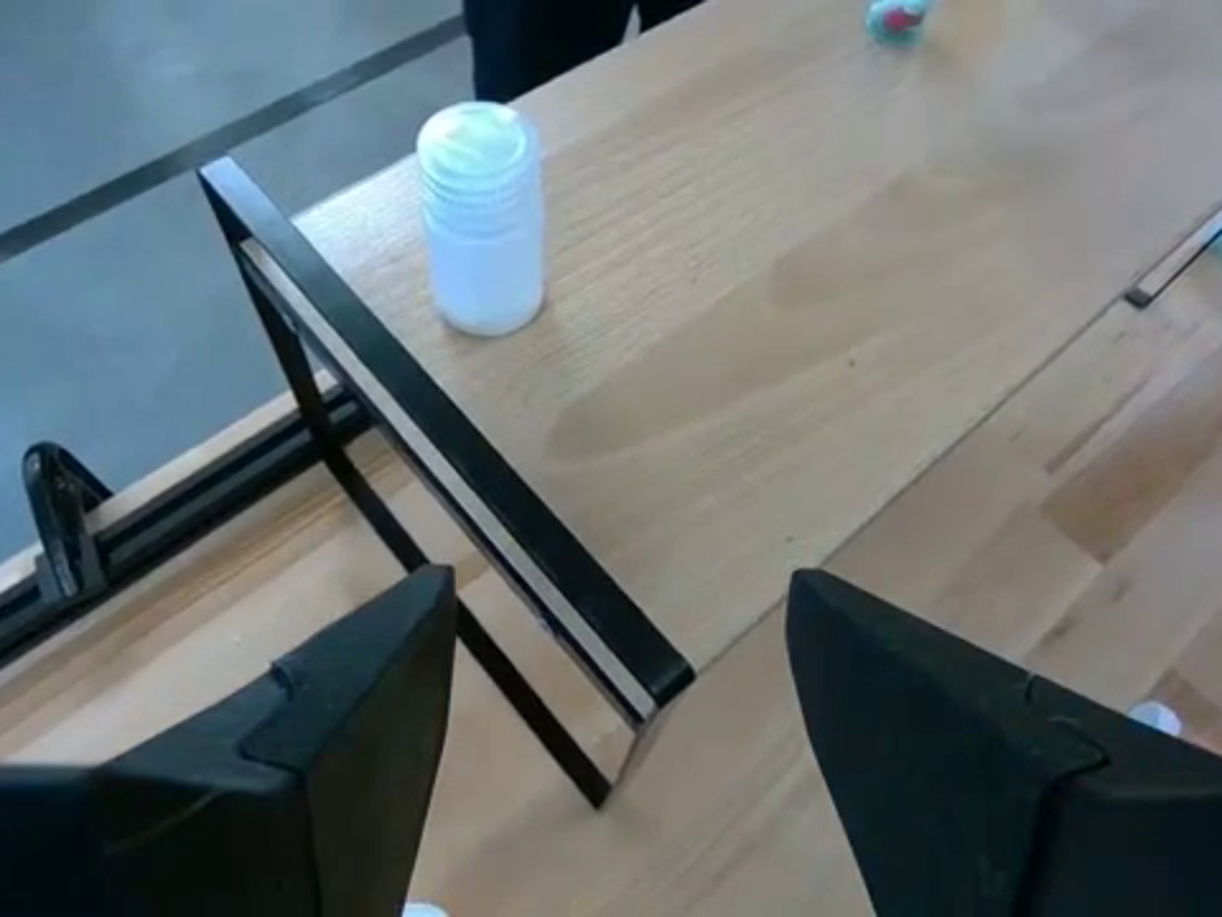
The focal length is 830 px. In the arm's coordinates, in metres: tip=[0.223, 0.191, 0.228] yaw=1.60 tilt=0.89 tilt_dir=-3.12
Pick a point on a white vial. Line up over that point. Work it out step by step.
White vial: pixel (474, 143)
Spot straight below the gripper: (584, 838)
Gap right in the picture: about -0.033 m
Gap up in the picture: about 0.140 m
Picture right, in the arm's axes = (cos(yaw), sin(yaw)) = (cos(1.60), sin(1.60)) = (-0.029, 1.000)
Picture up, in the arm's axes = (-sin(yaw), cos(yaw)) = (-1.000, -0.029)
Move = gap right * picture right + gap up * picture up = -0.033 * (-0.029, 1.000) + 0.140 * (-1.000, -0.029) = (-0.139, -0.037) m
Target = tip + move = (0.223, 0.191) + (-0.139, -0.037) = (0.084, 0.154) m
Distance to move = sqrt((-0.139)^2 + (-0.037)^2) = 0.144 m
Lined up before the move (within 0.02 m)? 0.144 >= 0.02, so no
